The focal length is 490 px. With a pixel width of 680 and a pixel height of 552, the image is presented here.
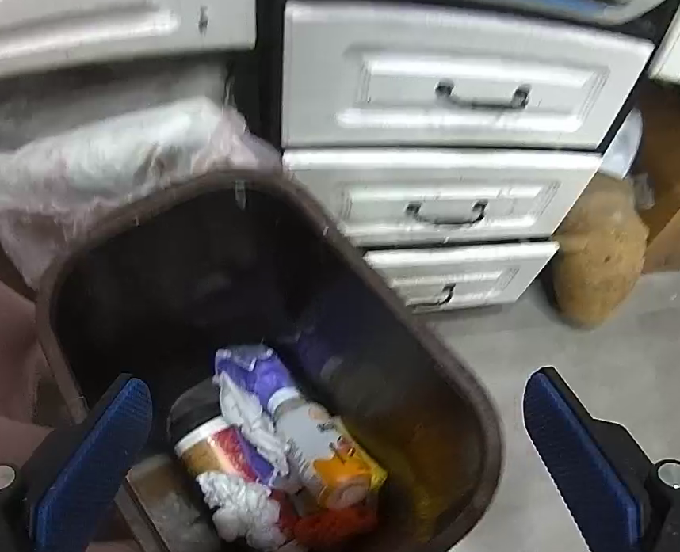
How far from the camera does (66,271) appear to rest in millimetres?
298

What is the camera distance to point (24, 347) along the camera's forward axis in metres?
0.29

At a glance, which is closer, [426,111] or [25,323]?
[25,323]

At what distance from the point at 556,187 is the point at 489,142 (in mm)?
147

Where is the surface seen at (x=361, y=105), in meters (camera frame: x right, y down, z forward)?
(0.023, -0.179, 0.492)

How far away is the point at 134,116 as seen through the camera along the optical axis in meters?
0.46

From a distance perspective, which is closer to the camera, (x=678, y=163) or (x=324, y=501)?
(x=324, y=501)

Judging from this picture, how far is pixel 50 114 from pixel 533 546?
97.0cm

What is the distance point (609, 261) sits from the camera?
0.79 metres

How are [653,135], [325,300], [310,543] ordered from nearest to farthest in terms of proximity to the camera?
1. [325,300]
2. [310,543]
3. [653,135]

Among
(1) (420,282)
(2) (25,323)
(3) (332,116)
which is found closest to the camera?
(2) (25,323)

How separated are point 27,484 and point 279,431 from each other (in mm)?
429

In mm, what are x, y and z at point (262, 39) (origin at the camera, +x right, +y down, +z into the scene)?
(-73, -222, 418)

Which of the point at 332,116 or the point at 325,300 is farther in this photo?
the point at 332,116

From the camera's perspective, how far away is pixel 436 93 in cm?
48.6

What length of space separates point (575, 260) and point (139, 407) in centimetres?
85.2

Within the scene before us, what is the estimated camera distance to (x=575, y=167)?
23.40 inches

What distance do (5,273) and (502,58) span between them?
2.248ft

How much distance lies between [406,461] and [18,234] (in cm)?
51.0

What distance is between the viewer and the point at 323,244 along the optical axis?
1.095 ft

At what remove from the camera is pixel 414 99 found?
490 millimetres

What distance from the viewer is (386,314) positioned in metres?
0.31

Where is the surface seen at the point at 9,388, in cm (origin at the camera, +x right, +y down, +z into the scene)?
(-22.2, 8.0, 26.7)
